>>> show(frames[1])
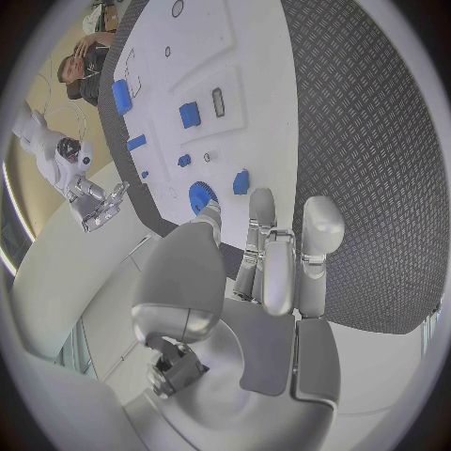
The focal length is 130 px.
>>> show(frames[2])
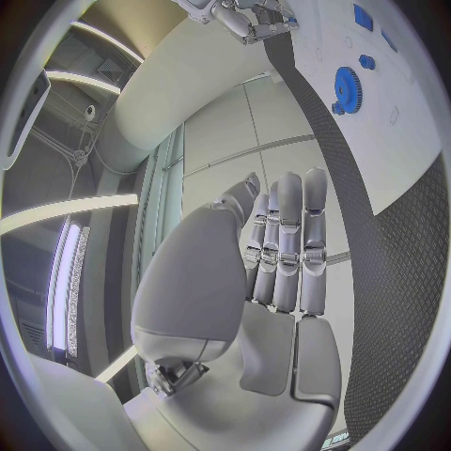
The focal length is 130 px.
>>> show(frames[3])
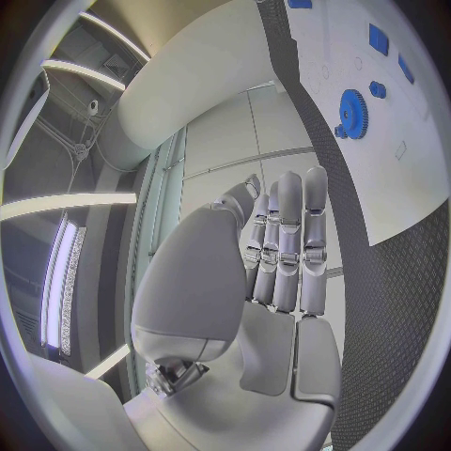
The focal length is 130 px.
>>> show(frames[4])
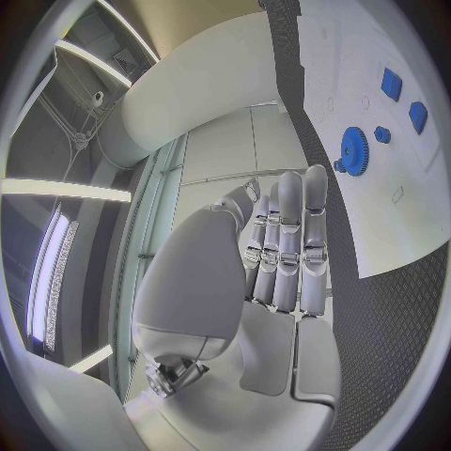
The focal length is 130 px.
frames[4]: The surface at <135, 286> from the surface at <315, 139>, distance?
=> 235.7 cm
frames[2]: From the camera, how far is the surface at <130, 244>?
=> 156.6 cm
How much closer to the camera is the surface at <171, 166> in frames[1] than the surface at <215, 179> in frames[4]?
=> 116.7 cm
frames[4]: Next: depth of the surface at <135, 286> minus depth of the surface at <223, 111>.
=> 43.8 cm
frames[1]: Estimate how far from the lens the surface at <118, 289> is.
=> 112.4 cm
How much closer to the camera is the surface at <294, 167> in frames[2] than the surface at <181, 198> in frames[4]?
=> 43.6 cm
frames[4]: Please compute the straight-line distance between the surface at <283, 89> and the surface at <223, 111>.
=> 98.3 cm
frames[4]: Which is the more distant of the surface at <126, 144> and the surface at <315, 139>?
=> the surface at <126, 144>
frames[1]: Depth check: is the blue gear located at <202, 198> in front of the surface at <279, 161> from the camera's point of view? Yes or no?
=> no
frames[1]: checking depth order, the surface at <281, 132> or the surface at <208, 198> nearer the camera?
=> the surface at <281, 132>
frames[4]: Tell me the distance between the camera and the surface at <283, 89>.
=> 40.3 cm
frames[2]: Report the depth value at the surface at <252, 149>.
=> 120.6 cm
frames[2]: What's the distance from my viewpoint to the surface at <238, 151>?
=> 126.6 cm
